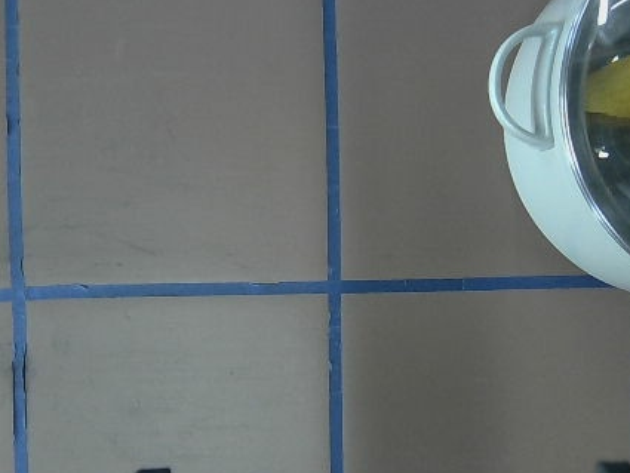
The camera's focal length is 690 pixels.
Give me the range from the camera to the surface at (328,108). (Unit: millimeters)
519 mm
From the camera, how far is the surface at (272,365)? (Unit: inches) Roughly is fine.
21 in
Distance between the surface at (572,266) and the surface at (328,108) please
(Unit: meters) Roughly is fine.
0.22 m
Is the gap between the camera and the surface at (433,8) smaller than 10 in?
No
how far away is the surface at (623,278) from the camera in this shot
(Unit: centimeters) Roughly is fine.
43 cm
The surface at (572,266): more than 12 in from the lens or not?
Yes
